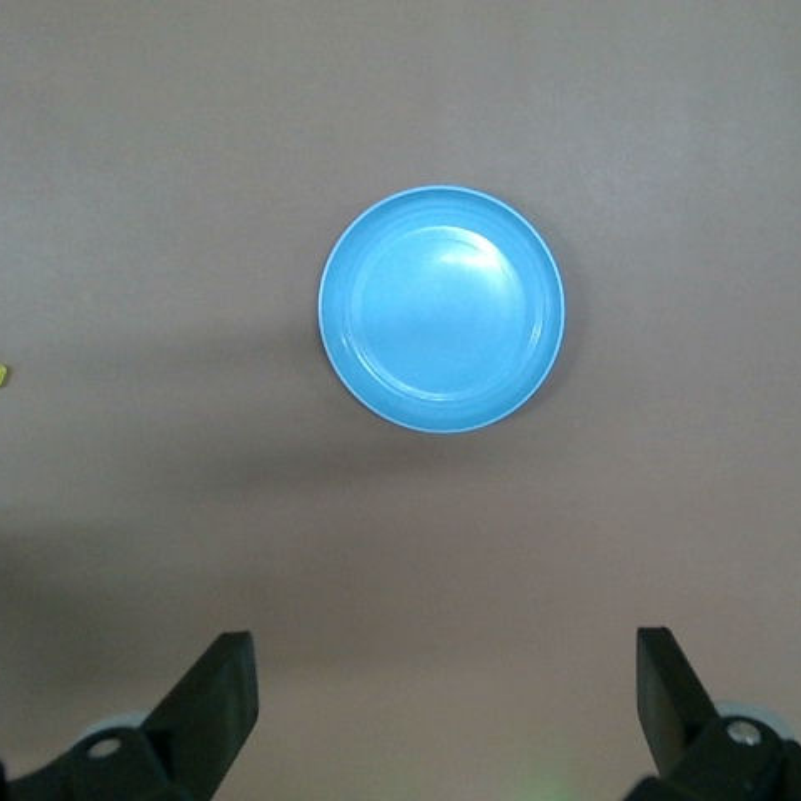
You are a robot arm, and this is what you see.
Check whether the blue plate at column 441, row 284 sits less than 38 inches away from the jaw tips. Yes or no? Yes.
